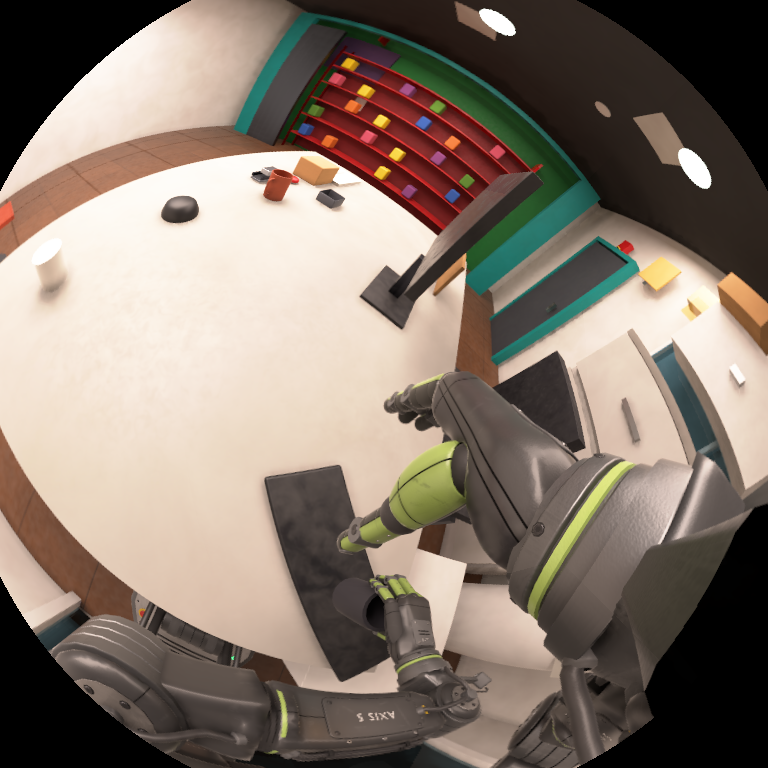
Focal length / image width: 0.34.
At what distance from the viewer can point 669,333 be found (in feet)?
3.78

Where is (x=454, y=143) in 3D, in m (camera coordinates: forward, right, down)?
(2.640, 1.079, -3.680)

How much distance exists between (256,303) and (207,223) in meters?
0.43

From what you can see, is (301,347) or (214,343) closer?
(214,343)

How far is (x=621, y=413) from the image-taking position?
0.94m

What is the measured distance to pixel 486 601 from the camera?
885 mm

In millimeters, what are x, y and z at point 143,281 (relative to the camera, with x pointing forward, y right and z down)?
(437, -640, -273)

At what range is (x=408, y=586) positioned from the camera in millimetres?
299

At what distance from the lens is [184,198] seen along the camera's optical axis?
54.0cm

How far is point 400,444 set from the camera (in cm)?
70.6

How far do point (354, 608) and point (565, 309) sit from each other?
10.393 ft

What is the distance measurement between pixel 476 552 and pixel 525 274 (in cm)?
451.3

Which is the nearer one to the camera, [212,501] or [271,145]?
[212,501]

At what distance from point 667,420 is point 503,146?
4.34 meters

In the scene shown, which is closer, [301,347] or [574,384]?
[301,347]

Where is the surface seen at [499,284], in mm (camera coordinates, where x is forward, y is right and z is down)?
(4548, 2301, -1982)

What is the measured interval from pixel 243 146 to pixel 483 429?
5.02 m

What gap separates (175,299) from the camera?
486mm

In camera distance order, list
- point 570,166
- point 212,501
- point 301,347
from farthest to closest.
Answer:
point 570,166, point 301,347, point 212,501

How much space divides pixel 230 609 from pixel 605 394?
1.77 meters

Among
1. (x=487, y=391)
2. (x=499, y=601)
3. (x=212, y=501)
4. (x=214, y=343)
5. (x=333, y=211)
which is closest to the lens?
(x=487, y=391)

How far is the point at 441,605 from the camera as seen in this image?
25.39 inches

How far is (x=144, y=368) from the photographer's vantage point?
0.39m
